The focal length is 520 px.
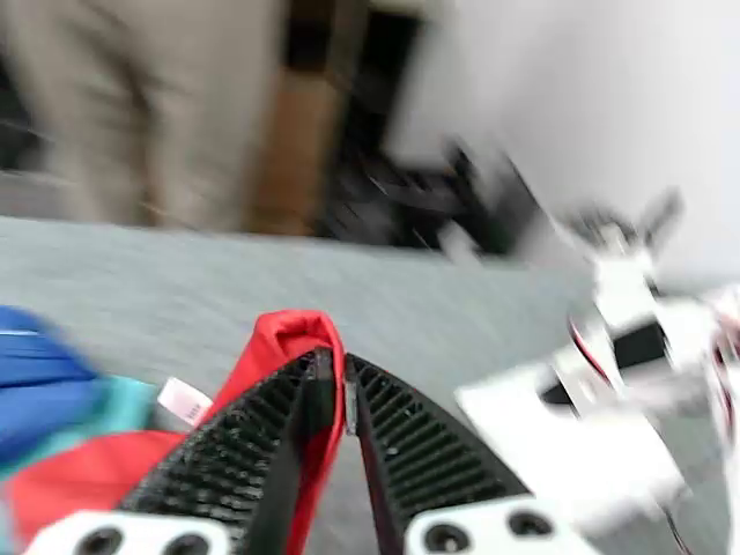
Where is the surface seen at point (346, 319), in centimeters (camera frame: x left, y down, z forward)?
(1.0, 5.0, 54.1)

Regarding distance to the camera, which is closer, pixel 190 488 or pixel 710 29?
pixel 190 488

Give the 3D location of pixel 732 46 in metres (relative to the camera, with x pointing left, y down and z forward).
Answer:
(-0.553, -0.330, 0.767)

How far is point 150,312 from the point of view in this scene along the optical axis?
0.52m

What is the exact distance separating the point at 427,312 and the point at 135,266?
317mm

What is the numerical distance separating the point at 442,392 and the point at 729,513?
25.3cm

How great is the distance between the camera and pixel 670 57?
2.849ft

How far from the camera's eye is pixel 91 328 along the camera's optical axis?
1.655ft

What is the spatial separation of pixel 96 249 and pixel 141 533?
1.885 ft

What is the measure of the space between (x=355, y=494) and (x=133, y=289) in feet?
1.00

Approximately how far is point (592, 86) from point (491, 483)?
1129mm

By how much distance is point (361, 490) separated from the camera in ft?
1.38

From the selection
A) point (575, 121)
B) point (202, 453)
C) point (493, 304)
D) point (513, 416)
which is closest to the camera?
point (202, 453)

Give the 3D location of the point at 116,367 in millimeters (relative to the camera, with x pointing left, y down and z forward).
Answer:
(217, 87, 477)

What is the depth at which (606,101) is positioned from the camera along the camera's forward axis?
1012 millimetres

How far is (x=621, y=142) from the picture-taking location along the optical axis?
98.3 centimetres

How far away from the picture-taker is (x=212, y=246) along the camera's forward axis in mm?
599

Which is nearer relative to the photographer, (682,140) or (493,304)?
(493,304)

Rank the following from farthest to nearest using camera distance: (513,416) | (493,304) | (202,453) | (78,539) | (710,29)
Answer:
(710,29)
(493,304)
(513,416)
(202,453)
(78,539)

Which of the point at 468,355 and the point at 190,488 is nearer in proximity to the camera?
the point at 190,488

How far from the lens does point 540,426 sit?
17.74 inches

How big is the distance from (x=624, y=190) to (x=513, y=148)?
1.245 ft

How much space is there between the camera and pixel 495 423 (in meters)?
0.45
